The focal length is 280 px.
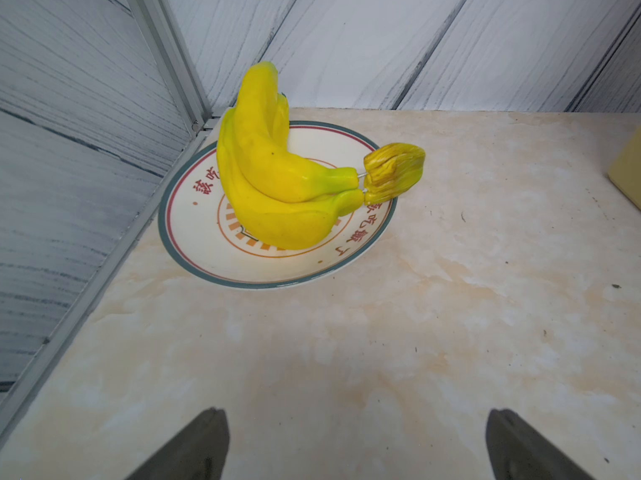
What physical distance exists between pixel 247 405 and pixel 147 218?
0.231 metres

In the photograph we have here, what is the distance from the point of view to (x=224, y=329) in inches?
7.63

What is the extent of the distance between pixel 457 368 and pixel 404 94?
32.2cm

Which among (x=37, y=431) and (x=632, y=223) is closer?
(x=37, y=431)

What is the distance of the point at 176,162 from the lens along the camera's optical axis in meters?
0.391

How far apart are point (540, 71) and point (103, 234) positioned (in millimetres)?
519

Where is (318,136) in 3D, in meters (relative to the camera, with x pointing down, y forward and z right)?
(-0.100, 0.300, 0.000)

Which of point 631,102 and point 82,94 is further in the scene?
point 631,102

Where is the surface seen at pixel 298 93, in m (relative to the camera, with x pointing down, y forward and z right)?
(-0.179, 0.385, -0.026)

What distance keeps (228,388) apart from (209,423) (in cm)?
8.7

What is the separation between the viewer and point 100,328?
20.4cm

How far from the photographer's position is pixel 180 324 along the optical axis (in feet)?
0.652

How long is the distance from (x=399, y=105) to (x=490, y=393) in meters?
0.334

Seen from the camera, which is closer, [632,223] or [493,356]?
[493,356]

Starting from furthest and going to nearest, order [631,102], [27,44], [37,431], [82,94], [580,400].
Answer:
[631,102] → [82,94] → [27,44] → [37,431] → [580,400]

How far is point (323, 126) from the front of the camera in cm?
30.2

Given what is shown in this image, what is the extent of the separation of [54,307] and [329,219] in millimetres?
259

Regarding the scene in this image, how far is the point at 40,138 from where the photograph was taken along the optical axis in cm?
26.0

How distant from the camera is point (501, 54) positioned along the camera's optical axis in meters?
0.320

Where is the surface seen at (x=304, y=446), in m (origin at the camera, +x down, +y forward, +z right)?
(0.104, 0.147, -0.008)

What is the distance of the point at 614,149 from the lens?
0.913ft

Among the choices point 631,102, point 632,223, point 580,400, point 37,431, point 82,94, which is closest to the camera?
point 580,400

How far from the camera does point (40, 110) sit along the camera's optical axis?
0.261 metres
